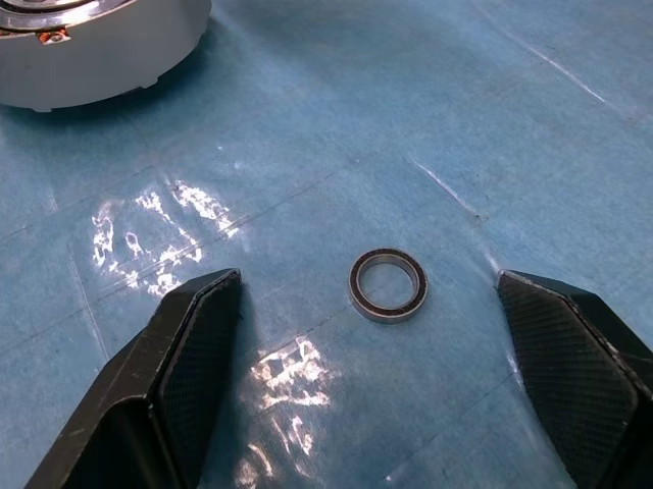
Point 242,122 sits 0.139 m from the camera.
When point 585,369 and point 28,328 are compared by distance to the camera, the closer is point 585,369.
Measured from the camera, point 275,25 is 0.167 m away.
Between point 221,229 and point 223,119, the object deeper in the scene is point 223,119.
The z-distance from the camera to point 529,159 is 0.129 m.
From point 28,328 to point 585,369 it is 0.128 m.
